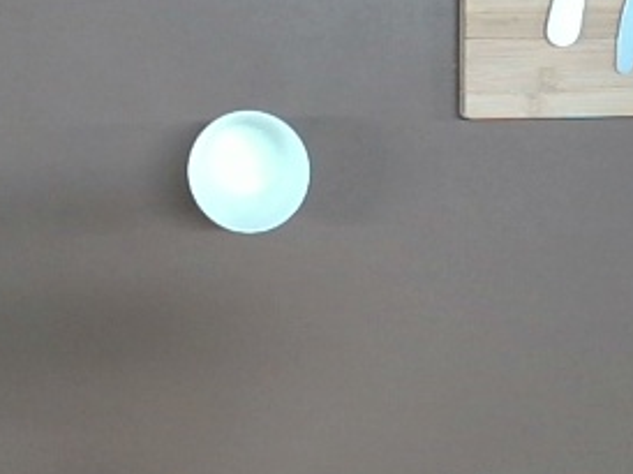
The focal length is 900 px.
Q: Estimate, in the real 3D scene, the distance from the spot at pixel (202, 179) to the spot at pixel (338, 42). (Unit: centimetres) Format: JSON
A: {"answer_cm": 14.1}
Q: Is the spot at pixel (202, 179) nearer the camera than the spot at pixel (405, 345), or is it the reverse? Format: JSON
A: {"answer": "spot at pixel (202, 179)"}
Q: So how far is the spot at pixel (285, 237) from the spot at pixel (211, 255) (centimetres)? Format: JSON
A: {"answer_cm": 5.5}
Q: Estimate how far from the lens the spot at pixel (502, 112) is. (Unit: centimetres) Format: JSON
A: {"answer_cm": 62.9}
